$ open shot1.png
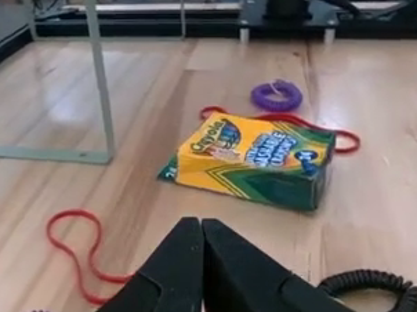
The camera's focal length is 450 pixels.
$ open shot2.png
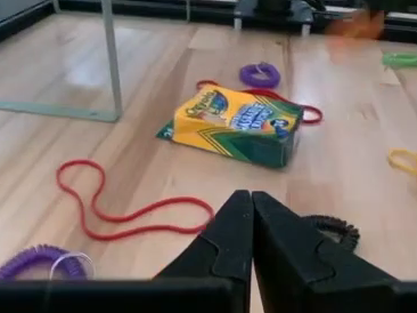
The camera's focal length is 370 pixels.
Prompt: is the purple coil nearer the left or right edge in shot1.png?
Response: Right

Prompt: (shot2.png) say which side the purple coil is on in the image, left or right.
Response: Left

